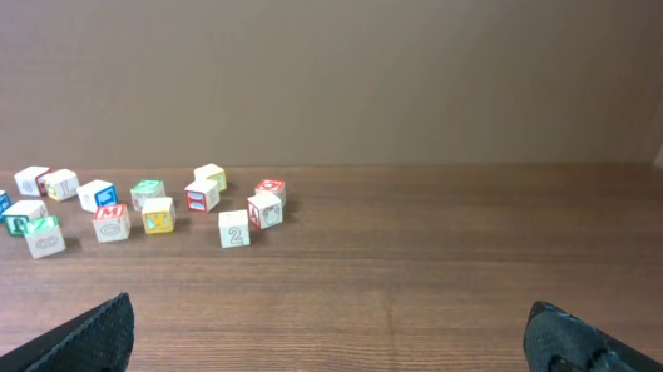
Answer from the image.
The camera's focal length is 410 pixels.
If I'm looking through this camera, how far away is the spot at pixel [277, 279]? 394 millimetres
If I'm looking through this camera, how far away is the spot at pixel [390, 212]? 509 millimetres
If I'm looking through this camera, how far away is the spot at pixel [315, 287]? 385 millimetres
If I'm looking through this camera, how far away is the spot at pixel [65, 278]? 393 millimetres
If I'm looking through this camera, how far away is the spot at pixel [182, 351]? 318 millimetres
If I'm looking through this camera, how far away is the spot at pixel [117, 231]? 446 millimetres
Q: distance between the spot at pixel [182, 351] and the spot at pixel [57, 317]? 124 millimetres
